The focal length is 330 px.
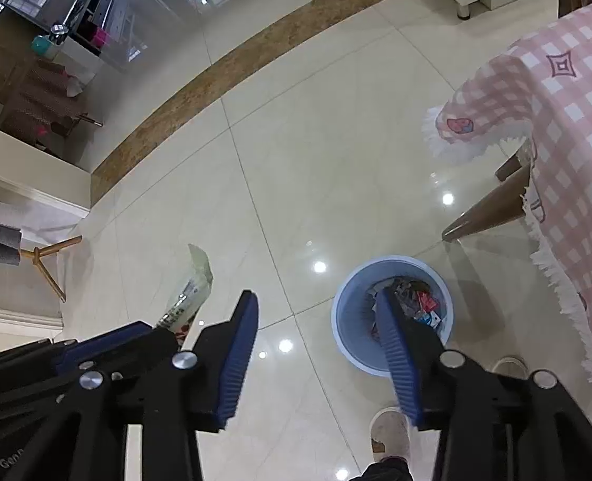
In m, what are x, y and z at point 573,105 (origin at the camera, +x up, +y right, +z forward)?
(0.081, 0.174, 0.134)

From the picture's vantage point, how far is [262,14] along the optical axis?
1364 mm

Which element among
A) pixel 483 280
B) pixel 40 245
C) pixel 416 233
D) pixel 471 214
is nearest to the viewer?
pixel 471 214

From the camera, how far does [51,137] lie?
1.962m

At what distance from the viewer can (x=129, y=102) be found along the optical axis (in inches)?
67.67

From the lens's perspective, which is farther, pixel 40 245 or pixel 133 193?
pixel 40 245

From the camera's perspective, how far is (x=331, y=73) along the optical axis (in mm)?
1088

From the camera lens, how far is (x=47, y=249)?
154.7 cm

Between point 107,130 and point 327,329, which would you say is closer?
point 327,329

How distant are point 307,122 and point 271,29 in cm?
63.8

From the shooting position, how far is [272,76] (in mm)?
1207

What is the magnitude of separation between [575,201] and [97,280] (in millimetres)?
1801

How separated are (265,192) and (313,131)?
26.8cm

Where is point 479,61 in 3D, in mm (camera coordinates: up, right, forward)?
(596, 618, 846)

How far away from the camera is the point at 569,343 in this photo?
0.598m

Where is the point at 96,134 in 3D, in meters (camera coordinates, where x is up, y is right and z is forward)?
(0.696, -1.388, 1.843)

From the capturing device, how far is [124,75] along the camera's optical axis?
1902 millimetres

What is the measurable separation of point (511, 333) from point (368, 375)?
0.405 metres

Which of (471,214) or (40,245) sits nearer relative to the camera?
(471,214)

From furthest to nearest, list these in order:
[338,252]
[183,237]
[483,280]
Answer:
[183,237]
[338,252]
[483,280]

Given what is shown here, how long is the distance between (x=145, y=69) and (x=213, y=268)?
1.535m

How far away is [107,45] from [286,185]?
280.1 cm

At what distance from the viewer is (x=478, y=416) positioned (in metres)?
0.055
